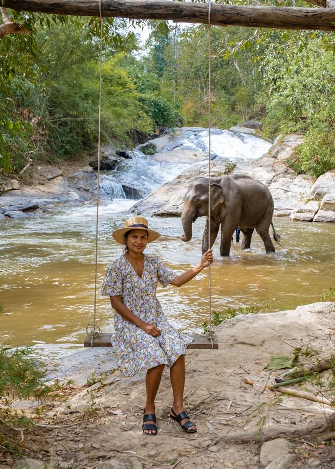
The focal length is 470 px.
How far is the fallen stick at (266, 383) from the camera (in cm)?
369.3
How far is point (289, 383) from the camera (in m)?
3.596
